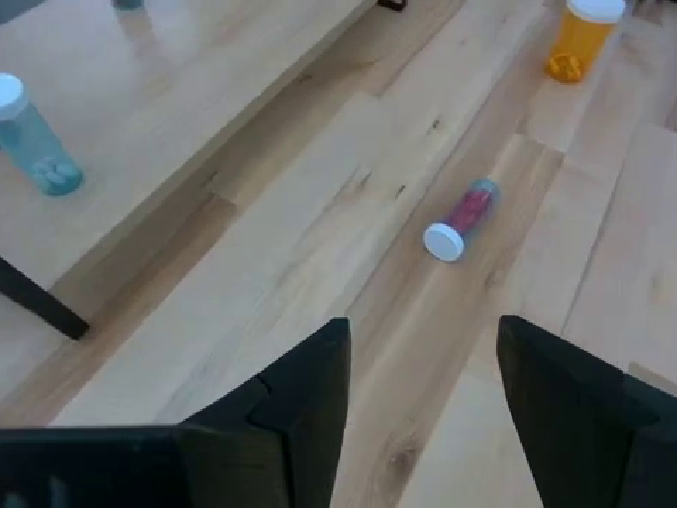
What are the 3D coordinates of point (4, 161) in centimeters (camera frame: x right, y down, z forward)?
(-19.3, -5.4, 28.4)

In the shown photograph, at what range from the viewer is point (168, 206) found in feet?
1.061

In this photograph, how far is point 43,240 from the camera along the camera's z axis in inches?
10.04

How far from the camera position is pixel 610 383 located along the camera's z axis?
67 mm

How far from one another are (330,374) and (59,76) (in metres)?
0.336

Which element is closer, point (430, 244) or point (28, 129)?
point (28, 129)

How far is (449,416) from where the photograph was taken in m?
0.246

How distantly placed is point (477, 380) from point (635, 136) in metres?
0.262

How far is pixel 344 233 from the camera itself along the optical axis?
0.311 m

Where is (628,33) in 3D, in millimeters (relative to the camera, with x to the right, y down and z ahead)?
(294, -225, 436)

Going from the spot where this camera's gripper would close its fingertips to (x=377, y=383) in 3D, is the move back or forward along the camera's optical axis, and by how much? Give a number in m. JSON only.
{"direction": "forward", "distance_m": 0.149}

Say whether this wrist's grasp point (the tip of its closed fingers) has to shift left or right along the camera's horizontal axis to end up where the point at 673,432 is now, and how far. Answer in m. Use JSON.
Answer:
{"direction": "right", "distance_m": 0.020}

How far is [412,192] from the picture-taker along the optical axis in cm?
33.0

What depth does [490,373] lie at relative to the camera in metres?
0.259

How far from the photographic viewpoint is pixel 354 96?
383mm

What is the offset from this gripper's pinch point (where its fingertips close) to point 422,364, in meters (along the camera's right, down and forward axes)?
(0.028, 0.044, 0.154)

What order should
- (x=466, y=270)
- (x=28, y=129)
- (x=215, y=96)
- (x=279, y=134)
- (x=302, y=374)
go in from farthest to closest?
1. (x=279, y=134)
2. (x=215, y=96)
3. (x=466, y=270)
4. (x=28, y=129)
5. (x=302, y=374)

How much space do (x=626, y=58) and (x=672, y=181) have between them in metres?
0.156

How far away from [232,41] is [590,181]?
0.951ft

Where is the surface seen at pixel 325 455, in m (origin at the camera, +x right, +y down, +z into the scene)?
(-0.002, 0.036, 0.081)

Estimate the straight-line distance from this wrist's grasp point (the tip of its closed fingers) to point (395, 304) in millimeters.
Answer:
176

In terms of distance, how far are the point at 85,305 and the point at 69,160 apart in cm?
8.4

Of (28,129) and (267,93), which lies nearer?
(28,129)

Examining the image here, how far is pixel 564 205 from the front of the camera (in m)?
0.322

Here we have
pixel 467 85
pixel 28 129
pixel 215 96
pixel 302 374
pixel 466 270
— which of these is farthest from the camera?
pixel 467 85

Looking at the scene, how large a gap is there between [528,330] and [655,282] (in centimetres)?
26.2

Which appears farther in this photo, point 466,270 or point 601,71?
point 601,71
